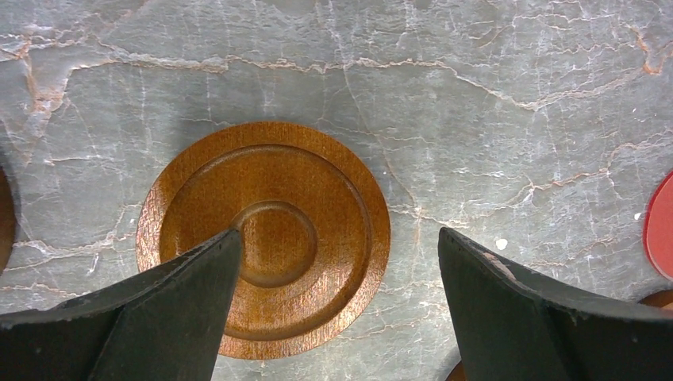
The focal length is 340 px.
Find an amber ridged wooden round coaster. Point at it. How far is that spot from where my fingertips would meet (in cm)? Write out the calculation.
Where the fingertips would meet: pixel (337, 234), depth ≈ 14.9 cm
Amber ridged wooden round coaster: pixel (267, 178), depth ≈ 14.7 cm
Forward = object depth - fingertip depth = 14.7 - 14.9 = -0.2 cm
Right of the fingertips ≈ -3.0 cm
Down from the fingertips ≈ -2.4 cm
Straight-line distance = √(forward² + right² + down²) = √((-0.2)² + (-3.0)² + (-2.4)²) = 3.8 cm
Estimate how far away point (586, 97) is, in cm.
18.7
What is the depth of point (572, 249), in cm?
20.6
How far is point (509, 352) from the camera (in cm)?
8.5
